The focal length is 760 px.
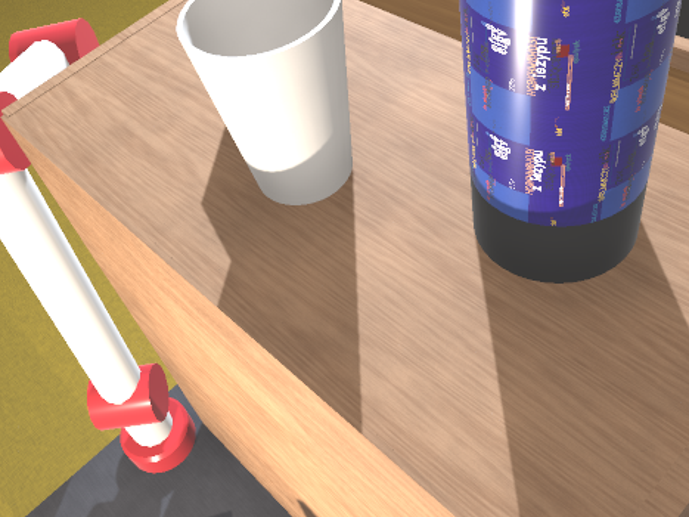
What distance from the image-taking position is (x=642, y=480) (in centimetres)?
29.1

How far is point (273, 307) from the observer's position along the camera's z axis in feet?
1.206

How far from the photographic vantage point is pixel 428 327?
0.347m

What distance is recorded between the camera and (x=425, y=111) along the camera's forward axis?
0.436 meters

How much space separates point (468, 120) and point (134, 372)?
0.528m

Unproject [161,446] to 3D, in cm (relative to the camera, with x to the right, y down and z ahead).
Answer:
(-19.6, 20.2, 81.6)

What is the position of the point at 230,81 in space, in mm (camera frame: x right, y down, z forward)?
(-50, -78, 332)

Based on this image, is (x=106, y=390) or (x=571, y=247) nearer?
(x=571, y=247)

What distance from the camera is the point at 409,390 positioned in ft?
1.079

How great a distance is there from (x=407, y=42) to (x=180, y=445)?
1.728 feet

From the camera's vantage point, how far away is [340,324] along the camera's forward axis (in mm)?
355

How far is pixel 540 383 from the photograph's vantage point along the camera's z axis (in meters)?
0.321

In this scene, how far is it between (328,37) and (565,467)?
0.660 ft

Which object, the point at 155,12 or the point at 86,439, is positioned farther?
the point at 86,439

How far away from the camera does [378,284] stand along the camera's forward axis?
0.366 meters

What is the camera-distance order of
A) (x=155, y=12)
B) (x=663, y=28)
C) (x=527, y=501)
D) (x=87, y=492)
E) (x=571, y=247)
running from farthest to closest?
(x=87, y=492) > (x=155, y=12) > (x=571, y=247) > (x=527, y=501) > (x=663, y=28)

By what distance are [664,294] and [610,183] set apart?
0.067 metres
